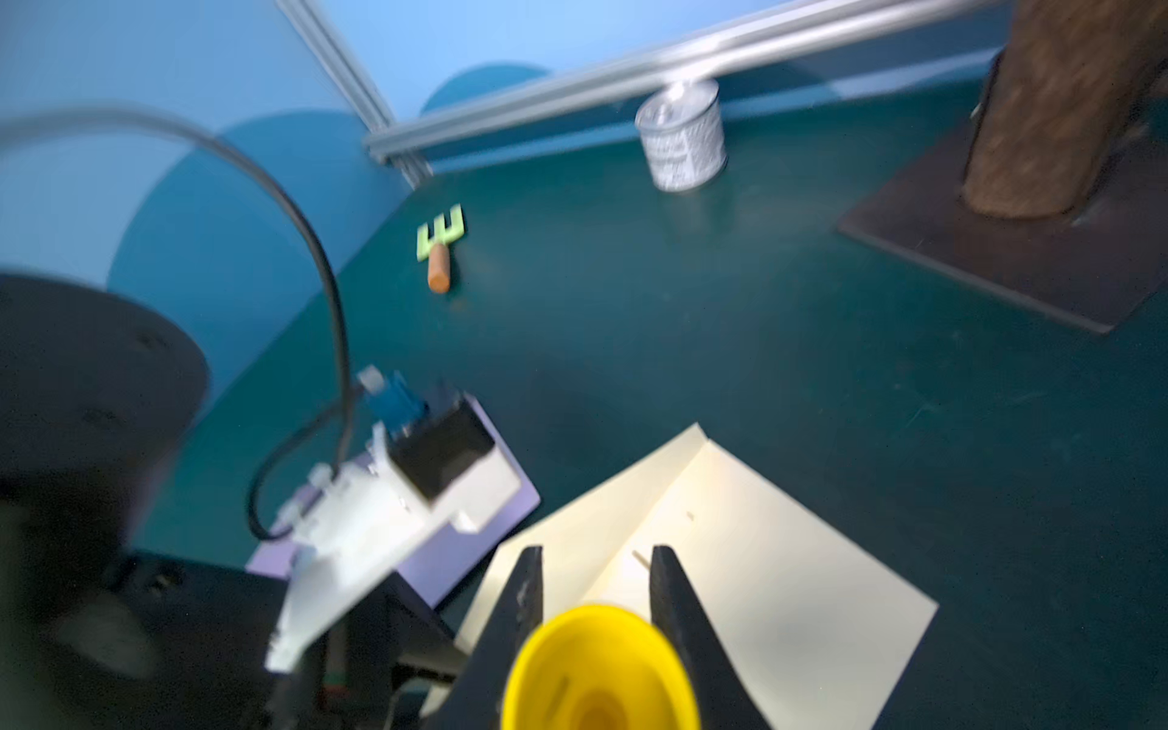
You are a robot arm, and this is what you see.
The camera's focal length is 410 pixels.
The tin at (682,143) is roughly 7.8 cm across.
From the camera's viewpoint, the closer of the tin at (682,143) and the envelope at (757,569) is the envelope.
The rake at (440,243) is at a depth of 55.8 cm.
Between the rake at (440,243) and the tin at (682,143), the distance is 33.9 cm.
